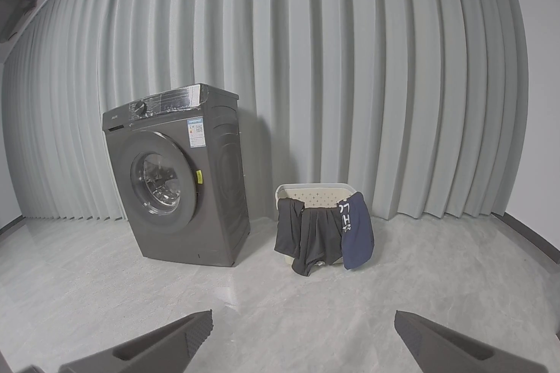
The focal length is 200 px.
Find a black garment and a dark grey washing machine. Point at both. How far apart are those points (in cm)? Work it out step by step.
Black garment: at (319, 223), depth ≈ 83.5 cm
Dark grey washing machine: at (175, 154), depth ≈ 67.1 cm
Gap in the image plane ≈ 62.6 cm
Depth gap = 83.5 - 67.1 = 16.4 cm
Straight-line distance = sqrt(gap in the image plane^2 + depth gap^2) = sqrt(62.6^2 + 16.4^2) = 64.7 cm
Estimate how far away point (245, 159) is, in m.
1.218
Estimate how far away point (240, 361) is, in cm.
53.8
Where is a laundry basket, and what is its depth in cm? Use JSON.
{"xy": [319, 195], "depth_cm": 106.6}
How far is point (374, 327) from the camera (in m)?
0.643
